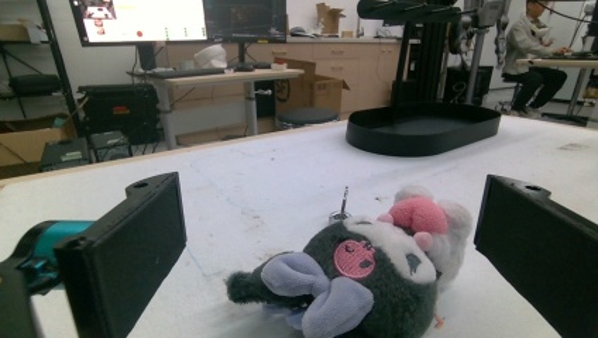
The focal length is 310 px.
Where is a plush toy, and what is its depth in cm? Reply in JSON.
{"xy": [354, 288], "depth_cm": 12.0}
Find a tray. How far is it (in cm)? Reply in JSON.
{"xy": [432, 124], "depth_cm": 54.7}
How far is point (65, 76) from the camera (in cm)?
230.0
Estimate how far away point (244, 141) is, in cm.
46.5
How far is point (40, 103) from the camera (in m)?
2.417
